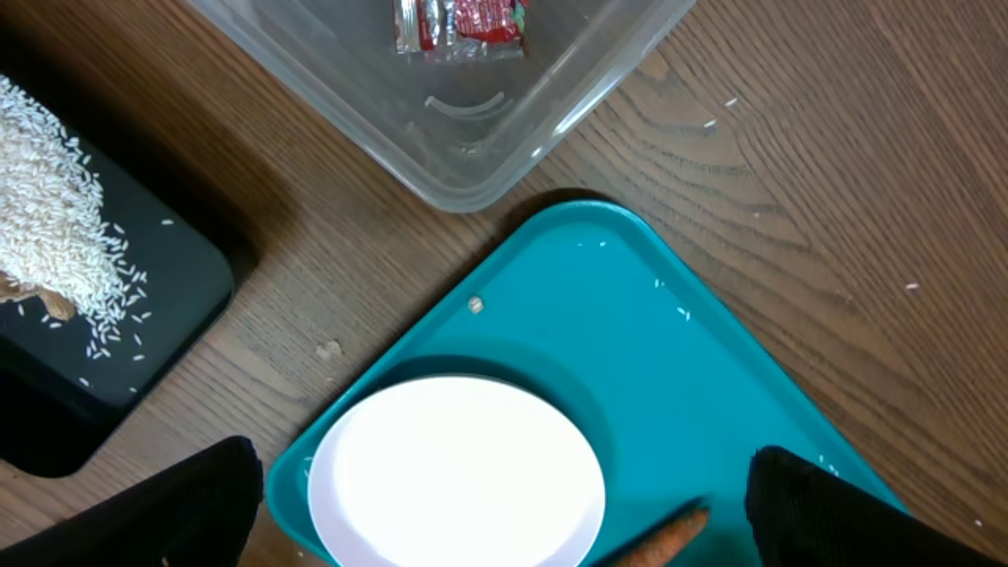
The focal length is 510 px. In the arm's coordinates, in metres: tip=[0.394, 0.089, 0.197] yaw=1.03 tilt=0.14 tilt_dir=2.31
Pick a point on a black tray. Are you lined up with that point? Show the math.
Black tray: pixel (60, 415)
Going straight down, the gripper lands at: (489, 231)
Error right in the picture ≈ -0.263 m
Error up in the picture ≈ -0.112 m
Picture right, in the arm's axes = (cos(yaw), sin(yaw)) = (cos(1.03), sin(1.03)) = (0.515, 0.857)
Picture up, in the arm's axes = (-sin(yaw), cos(yaw)) = (-0.857, 0.515)
Move = error right × picture right + error up × picture up = -0.263 × (0.515, 0.857) + (-0.112) × (-0.857, 0.515) = (-0.039, -0.283) m
Target = tip + move = (0.394, 0.089) + (-0.039, -0.283) = (0.355, -0.194) m
Length of the move = √((-0.039)² + (-0.283)²) = 0.286 m
Lined up (within 0.02 m)? 0.286 ≥ 0.02, so no
